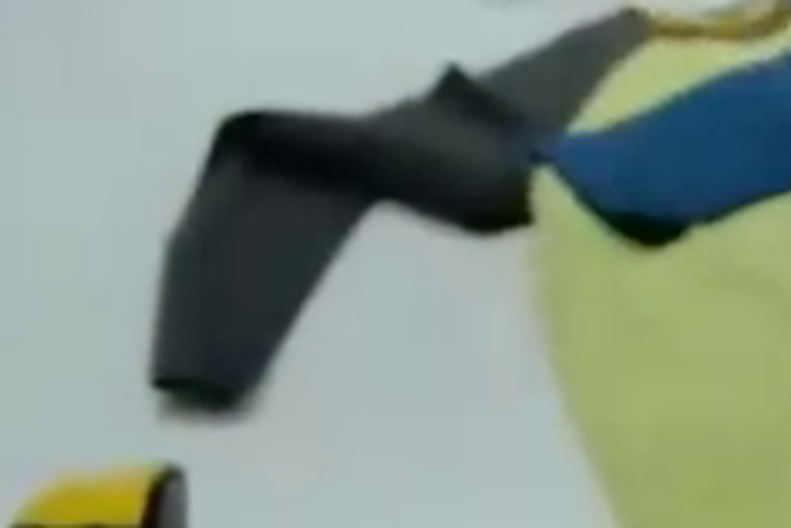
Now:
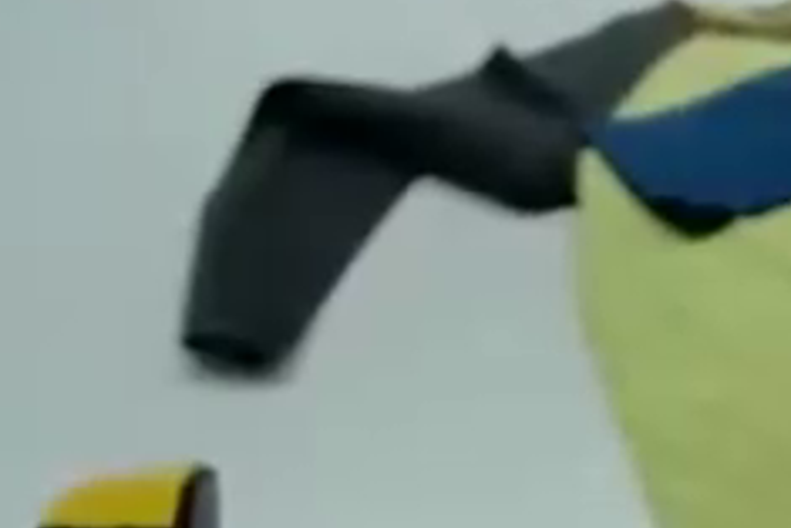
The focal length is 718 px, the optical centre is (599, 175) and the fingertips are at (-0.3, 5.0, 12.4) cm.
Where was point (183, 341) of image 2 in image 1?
[150, 382]
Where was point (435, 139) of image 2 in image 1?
[392, 164]
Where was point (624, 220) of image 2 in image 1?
[581, 235]
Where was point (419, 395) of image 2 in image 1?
[383, 422]
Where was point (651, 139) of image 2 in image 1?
[606, 151]
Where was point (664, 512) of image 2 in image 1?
[631, 524]
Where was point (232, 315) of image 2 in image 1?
[198, 354]
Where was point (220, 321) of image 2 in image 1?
[186, 360]
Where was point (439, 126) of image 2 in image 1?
[395, 150]
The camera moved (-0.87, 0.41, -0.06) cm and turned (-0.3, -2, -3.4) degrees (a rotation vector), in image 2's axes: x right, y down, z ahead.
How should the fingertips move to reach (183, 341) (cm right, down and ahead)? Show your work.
Same point in image 1: (150, 382)
Lens distortion: too large to triangulate
Depth ≈ 23.1 cm
Right of the camera ≈ -15.6 cm
Down from the camera ≈ 6.2 cm
From the fingertips = (right, down, depth) - fingertips = (-15.6, 6.2, 23.1) - (-0.3, 5.0, 12.4) = (-15.3, 1.2, 10.7) cm
Between the fingers? no
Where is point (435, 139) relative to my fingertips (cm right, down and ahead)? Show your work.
Same point in image 1: (392, 164)
Lens distortion: too large to triangulate
Depth ≈ 33.4 cm
Right of the camera = (x - centre x) · depth / focal length = (435 - 599) · 33.4 / 718 = -7.6 cm
Down from the camera = (y - centre y) · depth / focal length = (139 - 175) · 33.4 / 718 = -1.7 cm
From the fingertips = (right, down, depth) - fingertips = (-7.6, -1.7, 33.4) - (-0.3, 5.0, 12.4) = (-7.3, -6.7, 21.0) cm
Between the fingers? no
